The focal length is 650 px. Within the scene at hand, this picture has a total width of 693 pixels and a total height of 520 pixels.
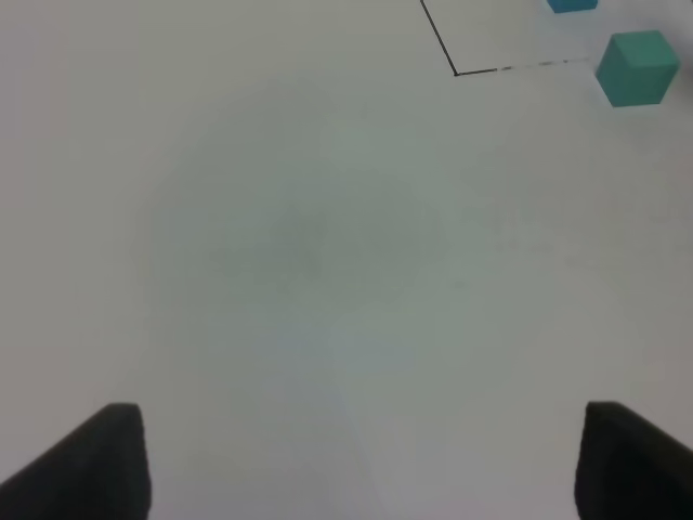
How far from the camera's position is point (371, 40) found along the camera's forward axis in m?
0.56

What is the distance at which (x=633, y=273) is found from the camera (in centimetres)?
43.6

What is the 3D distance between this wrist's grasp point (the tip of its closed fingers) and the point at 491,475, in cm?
25.1

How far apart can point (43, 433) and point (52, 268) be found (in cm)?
10.8

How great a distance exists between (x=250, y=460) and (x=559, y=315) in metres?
0.21

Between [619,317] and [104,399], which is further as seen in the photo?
[619,317]

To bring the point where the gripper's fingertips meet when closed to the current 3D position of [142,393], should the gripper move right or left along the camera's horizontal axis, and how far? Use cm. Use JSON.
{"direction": "left", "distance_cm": 11.9}

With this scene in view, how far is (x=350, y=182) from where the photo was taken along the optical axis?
0.47 m

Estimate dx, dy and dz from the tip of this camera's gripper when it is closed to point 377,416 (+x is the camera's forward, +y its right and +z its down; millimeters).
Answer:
(241, 10, 54)

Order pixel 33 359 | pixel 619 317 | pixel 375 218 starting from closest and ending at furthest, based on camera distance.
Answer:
pixel 33 359 < pixel 619 317 < pixel 375 218

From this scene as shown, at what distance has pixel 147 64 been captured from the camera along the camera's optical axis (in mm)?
525

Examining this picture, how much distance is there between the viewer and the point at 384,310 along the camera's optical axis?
40.6cm

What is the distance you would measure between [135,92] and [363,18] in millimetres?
207

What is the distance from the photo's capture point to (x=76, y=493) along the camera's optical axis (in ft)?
0.28

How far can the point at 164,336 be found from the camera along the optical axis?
385 millimetres

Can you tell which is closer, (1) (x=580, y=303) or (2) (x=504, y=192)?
(1) (x=580, y=303)

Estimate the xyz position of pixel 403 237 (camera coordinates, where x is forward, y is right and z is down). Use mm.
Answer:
(440, 34, -18)

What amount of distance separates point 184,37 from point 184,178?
15.9cm

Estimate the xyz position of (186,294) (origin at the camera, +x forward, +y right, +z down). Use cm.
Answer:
(40.3, -10.1, 1.8)

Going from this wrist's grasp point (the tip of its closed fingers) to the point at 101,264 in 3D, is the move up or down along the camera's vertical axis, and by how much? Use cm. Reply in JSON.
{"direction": "up", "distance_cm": 3.0}

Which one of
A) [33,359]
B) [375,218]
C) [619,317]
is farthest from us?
[375,218]

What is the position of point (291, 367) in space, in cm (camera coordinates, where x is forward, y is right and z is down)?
(37.9, -3.5, 6.0)

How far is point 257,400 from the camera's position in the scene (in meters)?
0.37

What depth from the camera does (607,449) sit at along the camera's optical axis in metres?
0.10

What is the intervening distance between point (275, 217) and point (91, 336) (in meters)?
0.14

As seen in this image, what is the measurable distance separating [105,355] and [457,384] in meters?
0.20

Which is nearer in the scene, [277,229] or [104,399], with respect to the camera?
[104,399]
